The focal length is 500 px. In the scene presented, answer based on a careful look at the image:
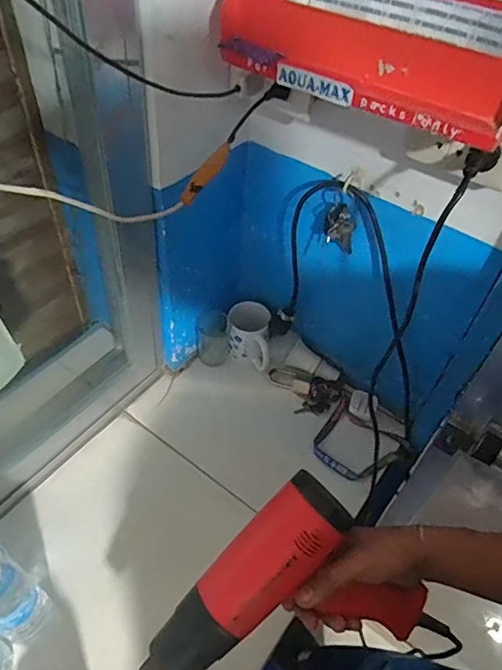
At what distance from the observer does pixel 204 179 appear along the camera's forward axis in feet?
1.965

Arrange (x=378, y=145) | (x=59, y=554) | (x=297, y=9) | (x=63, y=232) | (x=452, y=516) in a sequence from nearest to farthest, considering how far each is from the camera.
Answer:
(x=297, y=9)
(x=378, y=145)
(x=59, y=554)
(x=63, y=232)
(x=452, y=516)

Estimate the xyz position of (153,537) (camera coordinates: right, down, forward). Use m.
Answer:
(-0.143, 0.298, 0.730)

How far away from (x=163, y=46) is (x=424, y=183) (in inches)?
13.91

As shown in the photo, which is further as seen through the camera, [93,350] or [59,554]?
[93,350]

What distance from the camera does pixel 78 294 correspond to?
101.5cm

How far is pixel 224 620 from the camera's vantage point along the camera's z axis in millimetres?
449

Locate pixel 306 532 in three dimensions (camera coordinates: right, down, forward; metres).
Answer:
(0.050, 0.179, 0.450)

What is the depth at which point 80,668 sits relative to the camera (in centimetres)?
63.4

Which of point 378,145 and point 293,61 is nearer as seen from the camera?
point 293,61

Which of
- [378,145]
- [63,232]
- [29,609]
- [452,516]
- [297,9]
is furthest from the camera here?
[452,516]

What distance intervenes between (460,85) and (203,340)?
2.045ft

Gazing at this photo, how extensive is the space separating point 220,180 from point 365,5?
41.3cm

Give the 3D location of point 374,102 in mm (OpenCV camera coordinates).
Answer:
(118, -221, 473)

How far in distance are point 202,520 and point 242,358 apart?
32.0cm

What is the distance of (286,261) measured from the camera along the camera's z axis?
902mm

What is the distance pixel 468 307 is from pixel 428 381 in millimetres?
170

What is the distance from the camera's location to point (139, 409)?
2.934ft

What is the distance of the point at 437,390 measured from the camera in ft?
2.730

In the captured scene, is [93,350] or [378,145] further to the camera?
[93,350]

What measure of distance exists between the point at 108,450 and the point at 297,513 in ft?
1.484

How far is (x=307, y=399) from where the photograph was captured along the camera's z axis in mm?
923

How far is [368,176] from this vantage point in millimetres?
684
